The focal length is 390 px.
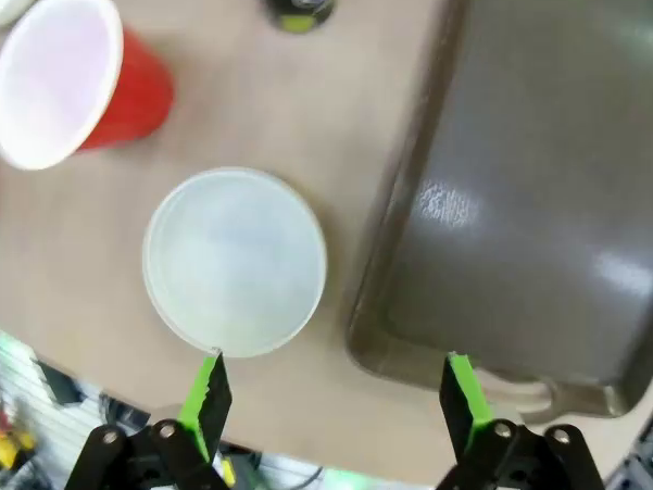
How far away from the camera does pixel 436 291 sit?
0.273 meters

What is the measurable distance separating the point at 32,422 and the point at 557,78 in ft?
2.773

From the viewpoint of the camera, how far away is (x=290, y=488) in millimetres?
480

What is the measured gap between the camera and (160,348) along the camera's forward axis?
0.294 m

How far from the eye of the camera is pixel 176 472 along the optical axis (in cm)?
7.6

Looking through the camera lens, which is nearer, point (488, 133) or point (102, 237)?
point (488, 133)

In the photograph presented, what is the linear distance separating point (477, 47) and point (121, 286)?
325 mm

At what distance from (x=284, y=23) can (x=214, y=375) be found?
0.212 metres

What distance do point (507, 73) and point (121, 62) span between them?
243mm

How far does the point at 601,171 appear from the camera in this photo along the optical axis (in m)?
0.246

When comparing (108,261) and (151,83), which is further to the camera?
(108,261)

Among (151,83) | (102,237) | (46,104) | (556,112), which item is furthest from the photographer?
(102,237)

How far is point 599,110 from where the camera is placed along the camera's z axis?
0.777 ft

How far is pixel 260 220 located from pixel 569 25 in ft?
0.918

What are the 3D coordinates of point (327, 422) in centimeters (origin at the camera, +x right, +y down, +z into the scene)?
(0.1, 14.4, 29.8)

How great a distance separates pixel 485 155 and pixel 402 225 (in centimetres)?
7.6

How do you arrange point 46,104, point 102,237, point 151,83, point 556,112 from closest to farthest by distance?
1. point 46,104
2. point 151,83
3. point 556,112
4. point 102,237

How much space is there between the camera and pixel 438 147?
0.832 ft

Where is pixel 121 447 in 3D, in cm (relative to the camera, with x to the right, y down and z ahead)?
(-5.2, 5.1, 8.0)

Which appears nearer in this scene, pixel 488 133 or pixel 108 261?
pixel 488 133

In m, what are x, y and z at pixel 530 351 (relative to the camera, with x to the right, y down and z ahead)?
(0.164, 0.085, 0.278)

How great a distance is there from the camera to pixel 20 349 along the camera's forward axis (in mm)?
469

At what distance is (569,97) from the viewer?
9.35 inches
